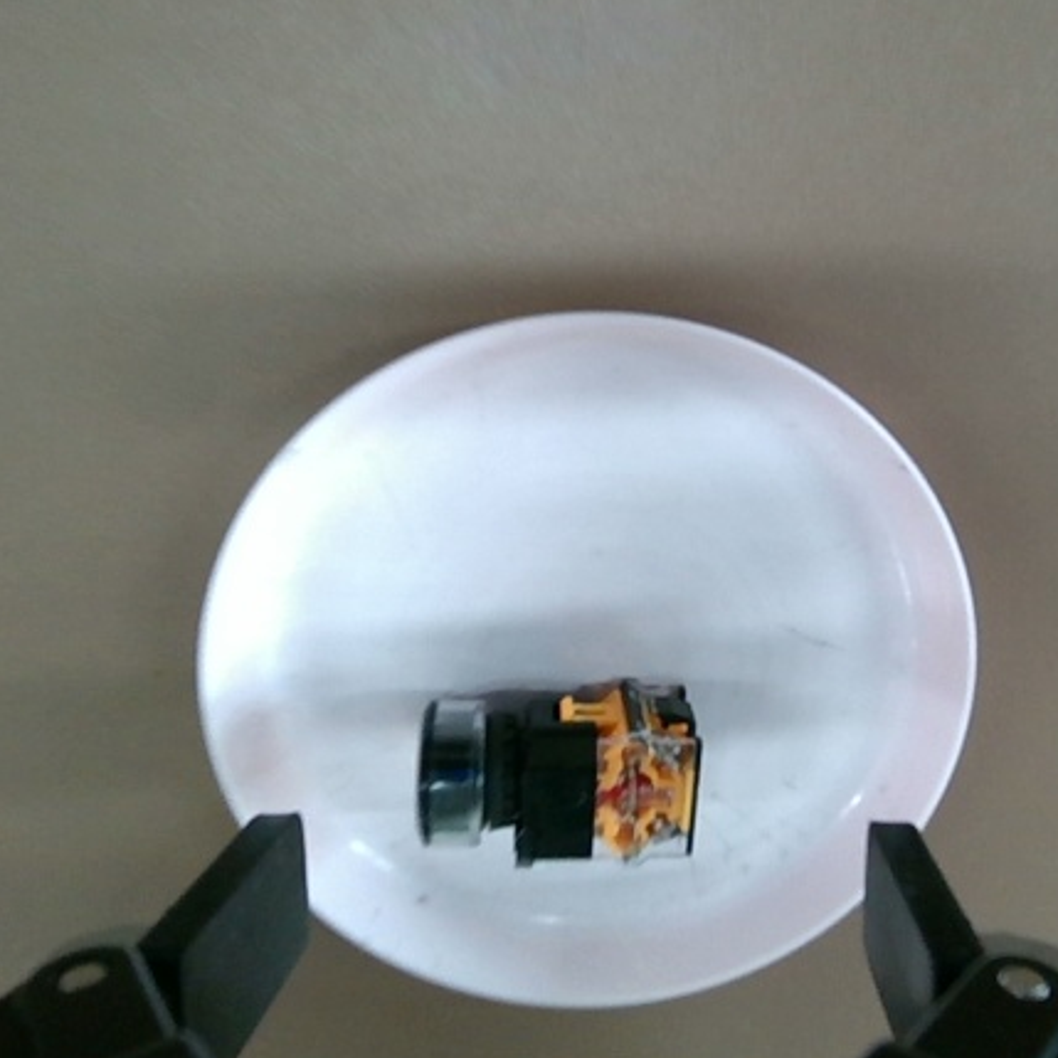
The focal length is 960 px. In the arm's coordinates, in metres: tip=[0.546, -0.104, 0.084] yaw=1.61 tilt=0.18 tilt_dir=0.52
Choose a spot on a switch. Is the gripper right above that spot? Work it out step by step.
Switch: pixel (565, 775)
Spot straight below the gripper: (584, 641)
Error right in the image ≈ -0.005 m
Error up in the image ≈ -0.022 m
Image right, in the arm's axes = (cos(yaw), sin(yaw)) = (cos(1.61), sin(1.61)) = (-0.039, 0.999)
Image up, in the arm's axes = (-sin(yaw), cos(yaw)) = (-0.999, -0.039)
Move = error right × image right + error up × image up = -0.005 × (-0.039, 0.999) + (-0.022) × (-0.999, -0.039) = (0.022, -0.004) m
Goal = tip + move = (0.546, -0.104) + (0.022, -0.004) = (0.568, -0.108) m
Distance to move = √(0.022² + (-0.004)²) = 0.022 m
Lined up (within 0.02 m)? 0.022 ≥ 0.02, so no
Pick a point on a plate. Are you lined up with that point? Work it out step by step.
Plate: pixel (580, 496)
Spot straight below the gripper: (584, 641)
Error right in the image ≈ 0.001 m
Error up in the image ≈ 0.039 m
Image right, in the arm's axes = (cos(yaw), sin(yaw)) = (cos(1.61), sin(1.61)) = (-0.039, 0.999)
Image up, in the arm's axes = (-sin(yaw), cos(yaw)) = (-0.999, -0.039)
Move = error right × image right + error up × image up = 0.001 × (-0.039, 0.999) + 0.039 × (-0.999, -0.039) = (-0.039, -0.001) m
Goal = tip + move = (0.546, -0.104) + (-0.039, -0.001) = (0.507, -0.105) m
Distance to move = √((-0.039)² + (-0.001)²) = 0.039 m
Lined up (within 0.02 m)? 0.039 ≥ 0.02, so no
